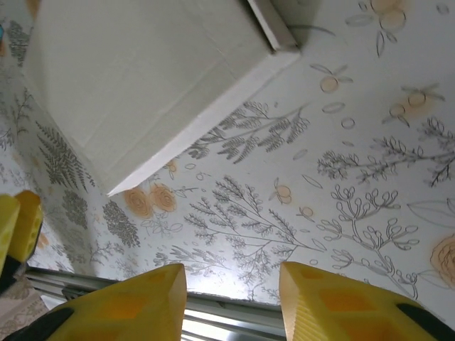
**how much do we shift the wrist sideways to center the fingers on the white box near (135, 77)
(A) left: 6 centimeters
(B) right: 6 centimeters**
(A) left: 6 centimeters

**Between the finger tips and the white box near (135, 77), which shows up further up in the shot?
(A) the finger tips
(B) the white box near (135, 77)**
(B) the white box near (135, 77)

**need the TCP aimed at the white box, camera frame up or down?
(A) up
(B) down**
(A) up

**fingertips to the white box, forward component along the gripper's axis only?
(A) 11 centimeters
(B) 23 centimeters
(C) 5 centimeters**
(A) 11 centimeters

